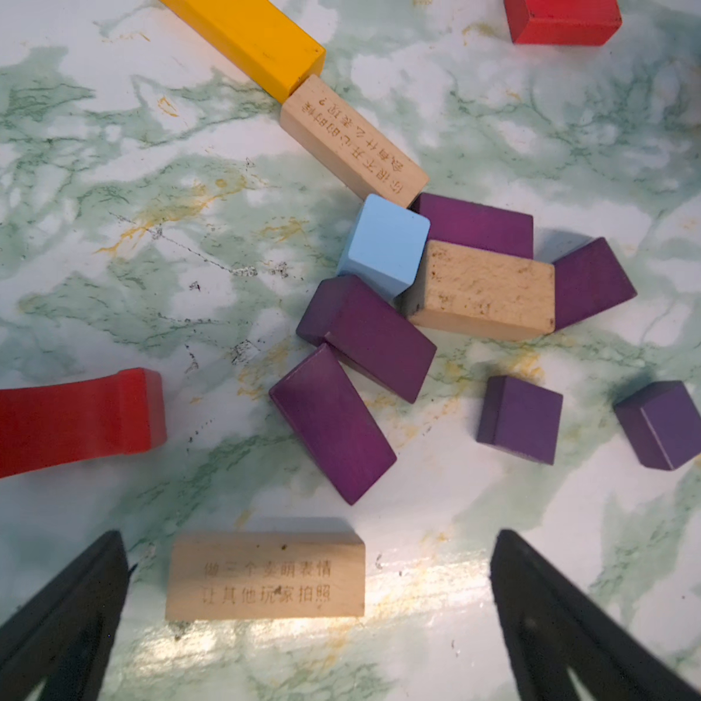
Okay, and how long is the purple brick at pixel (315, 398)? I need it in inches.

2.4 inches

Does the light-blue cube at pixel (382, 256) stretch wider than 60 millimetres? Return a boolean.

False

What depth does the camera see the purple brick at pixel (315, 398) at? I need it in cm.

16.0 centimetres

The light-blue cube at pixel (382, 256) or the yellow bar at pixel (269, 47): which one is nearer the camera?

The light-blue cube

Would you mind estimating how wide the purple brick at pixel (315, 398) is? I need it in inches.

1.2 inches

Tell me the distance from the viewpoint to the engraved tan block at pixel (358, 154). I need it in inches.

7.4 inches

